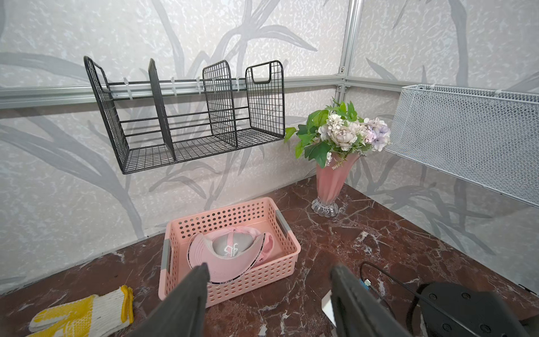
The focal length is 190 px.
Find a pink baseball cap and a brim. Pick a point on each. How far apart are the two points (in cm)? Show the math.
Pink baseball cap: pixel (236, 248), depth ≈ 47.4 cm
Brim: pixel (227, 268), depth ≈ 39.6 cm
Gap across the image ≈ 1.0 cm
Depth gap = 47.4 - 39.6 = 7.8 cm
Total distance = √(gap across the image² + depth gap²) = √(1.0² + 7.8²) = 7.9 cm
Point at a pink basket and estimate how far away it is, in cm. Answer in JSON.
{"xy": [257, 213], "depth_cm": 60.2}
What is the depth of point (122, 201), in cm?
52.2
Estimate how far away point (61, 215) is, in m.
0.46
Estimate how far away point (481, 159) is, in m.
0.50
